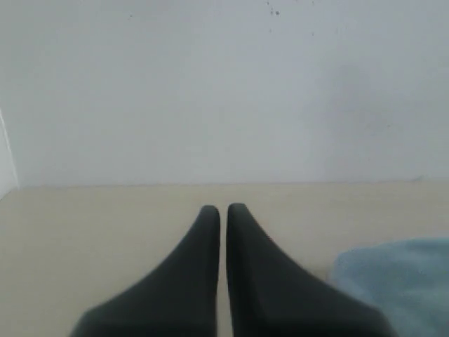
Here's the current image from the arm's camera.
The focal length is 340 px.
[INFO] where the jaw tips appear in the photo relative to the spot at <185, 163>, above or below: below
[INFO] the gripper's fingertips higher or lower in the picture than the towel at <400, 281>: higher
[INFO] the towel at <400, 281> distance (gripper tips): 36 cm
